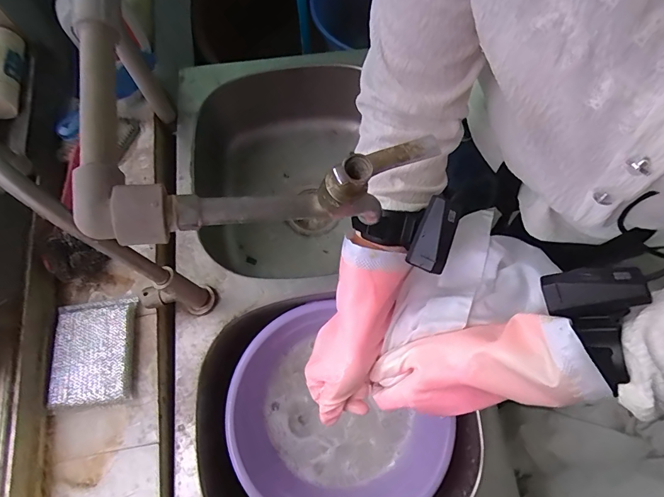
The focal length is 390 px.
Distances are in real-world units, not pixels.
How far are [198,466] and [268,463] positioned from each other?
0.415 feet

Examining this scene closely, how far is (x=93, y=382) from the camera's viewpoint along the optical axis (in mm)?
453

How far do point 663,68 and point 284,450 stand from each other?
0.586 meters

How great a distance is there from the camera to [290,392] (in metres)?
0.592

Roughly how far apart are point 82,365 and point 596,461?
755 mm

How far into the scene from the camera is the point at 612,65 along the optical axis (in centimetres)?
20.4

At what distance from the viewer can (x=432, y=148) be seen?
0.235m

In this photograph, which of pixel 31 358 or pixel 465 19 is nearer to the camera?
pixel 465 19

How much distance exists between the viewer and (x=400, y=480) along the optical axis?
51.1 centimetres

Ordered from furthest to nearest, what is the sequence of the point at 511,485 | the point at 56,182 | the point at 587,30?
the point at 56,182 > the point at 511,485 > the point at 587,30

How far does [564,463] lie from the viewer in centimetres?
62.1

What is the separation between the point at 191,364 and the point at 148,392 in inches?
2.22

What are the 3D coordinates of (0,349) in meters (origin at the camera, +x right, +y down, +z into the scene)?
(-0.391, 0.119, 0.455)

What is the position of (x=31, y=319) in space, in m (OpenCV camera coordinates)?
(-0.360, 0.086, 0.462)

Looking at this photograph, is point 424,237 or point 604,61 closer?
point 604,61

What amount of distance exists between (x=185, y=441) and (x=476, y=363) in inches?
13.85

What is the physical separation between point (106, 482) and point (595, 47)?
58.8cm

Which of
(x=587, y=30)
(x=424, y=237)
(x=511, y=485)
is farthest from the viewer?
(x=511, y=485)

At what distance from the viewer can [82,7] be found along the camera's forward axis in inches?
9.50

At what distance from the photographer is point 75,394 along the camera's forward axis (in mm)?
450

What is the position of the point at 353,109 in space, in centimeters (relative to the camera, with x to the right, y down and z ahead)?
(4.3, -27.3, 76.0)

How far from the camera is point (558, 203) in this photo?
1.157ft

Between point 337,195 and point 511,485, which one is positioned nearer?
point 337,195
